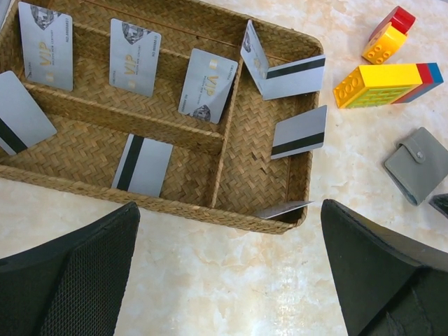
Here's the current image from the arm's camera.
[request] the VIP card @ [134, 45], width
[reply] It measures about 55 millimetres.
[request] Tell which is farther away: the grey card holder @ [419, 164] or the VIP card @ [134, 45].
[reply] That's the grey card holder.
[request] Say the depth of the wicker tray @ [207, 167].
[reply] 374 millimetres.
